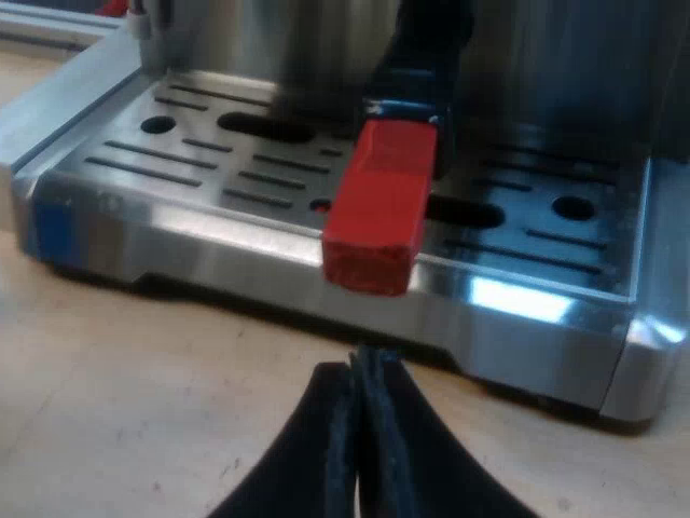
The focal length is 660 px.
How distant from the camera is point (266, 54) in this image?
0.378 m

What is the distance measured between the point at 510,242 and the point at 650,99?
0.346 feet

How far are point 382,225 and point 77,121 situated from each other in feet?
0.979

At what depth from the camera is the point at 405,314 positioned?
11.07 inches

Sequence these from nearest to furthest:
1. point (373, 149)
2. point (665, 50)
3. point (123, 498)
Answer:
point (373, 149), point (123, 498), point (665, 50)

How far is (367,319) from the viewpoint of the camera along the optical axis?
11.45 inches

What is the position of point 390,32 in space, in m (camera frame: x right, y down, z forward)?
(0.019, -0.123, 0.344)

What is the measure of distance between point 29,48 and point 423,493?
23.00 inches

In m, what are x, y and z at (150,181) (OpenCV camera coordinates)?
(-0.100, -0.043, 0.325)

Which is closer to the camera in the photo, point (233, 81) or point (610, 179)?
point (610, 179)

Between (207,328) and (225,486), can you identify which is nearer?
(225,486)

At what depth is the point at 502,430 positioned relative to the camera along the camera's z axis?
281mm

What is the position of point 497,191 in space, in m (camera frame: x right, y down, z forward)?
(0.067, -0.037, 0.310)

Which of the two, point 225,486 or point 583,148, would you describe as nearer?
point 225,486

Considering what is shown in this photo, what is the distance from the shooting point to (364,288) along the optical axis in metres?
0.154

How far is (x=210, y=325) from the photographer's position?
33.0 cm

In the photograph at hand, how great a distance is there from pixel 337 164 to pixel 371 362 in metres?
0.233

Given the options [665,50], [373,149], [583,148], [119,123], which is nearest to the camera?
[373,149]

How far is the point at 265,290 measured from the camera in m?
0.304

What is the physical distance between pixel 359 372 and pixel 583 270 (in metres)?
0.190

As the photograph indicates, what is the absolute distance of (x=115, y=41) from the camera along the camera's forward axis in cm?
45.4

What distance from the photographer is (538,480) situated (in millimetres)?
264

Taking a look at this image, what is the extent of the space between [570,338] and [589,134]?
0.129 meters
